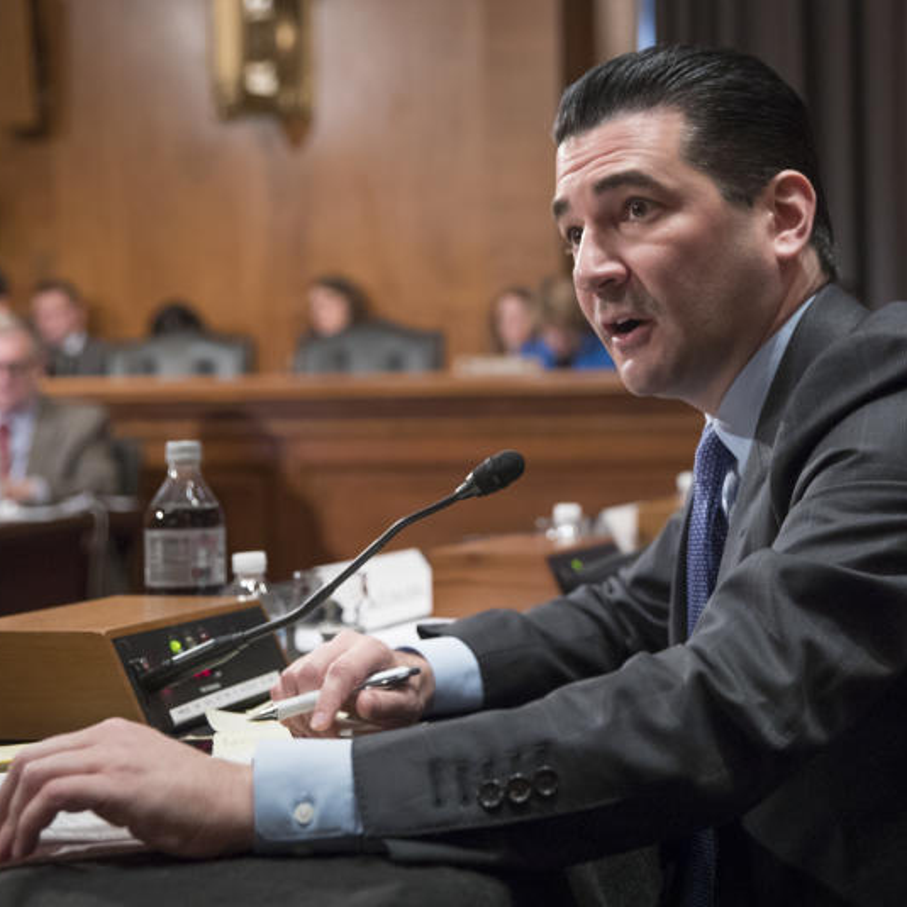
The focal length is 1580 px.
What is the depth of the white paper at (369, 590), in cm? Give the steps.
Edges: (331, 599), (433, 578)
Actual span across the view ≈ 15.1 cm
Span in pixels = sqrt((433 - 331)^2 + (599 - 578)^2) = 104 px
Depth = focal length * actual span / span in pixels = 1580 * 15.1 / 104 = 229.4 cm
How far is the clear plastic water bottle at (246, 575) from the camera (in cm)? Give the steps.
Edges: (248, 550), (248, 599)
Actual span across the view ≈ 6.4 cm
Span in pixels = 599 - 550 = 49 px
Depth = focal length * actual span / span in pixels = 1580 * 6.4 / 49 = 206.4 cm
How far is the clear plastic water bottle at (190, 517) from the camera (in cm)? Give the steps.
Edges: (185, 439), (185, 594)
Actual span across the view ≈ 22.6 cm
Span in pixels = 594 - 439 = 155 px
Depth = focal length * actual span / span in pixels = 1580 * 22.6 / 155 = 230.4 cm
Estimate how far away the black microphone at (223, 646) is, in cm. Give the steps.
Edges: (148, 692), (525, 458)
Actual span across the view ≈ 42.9 cm
Span in pixels = sqrt((525 - 148)^2 + (692 - 458)^2) = 444 px
Depth = focal length * actual span / span in pixels = 1580 * 42.9 / 444 = 152.7 cm
